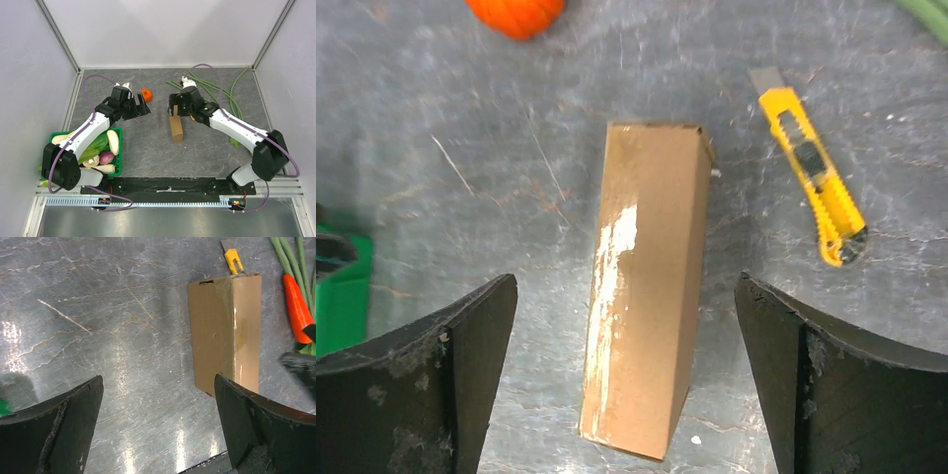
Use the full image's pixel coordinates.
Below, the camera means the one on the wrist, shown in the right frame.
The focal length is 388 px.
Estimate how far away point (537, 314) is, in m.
0.327
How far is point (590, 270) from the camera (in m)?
0.313
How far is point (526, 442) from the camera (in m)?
0.334
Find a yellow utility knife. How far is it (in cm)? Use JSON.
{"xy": [809, 177], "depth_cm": 25.6}
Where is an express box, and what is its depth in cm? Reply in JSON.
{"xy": [651, 217], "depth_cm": 20.1}
